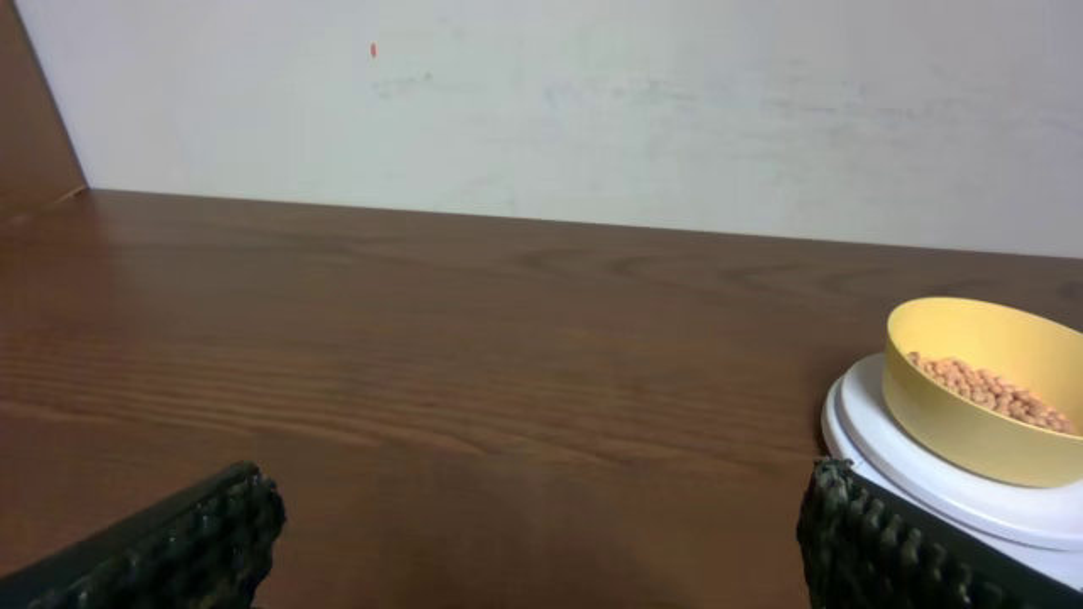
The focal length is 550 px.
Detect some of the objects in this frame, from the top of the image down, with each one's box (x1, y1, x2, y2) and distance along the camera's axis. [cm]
- yellow bowl: [882, 298, 1083, 487]; 31.1 cm
- white round plate: [838, 354, 1083, 550]; 25.4 cm

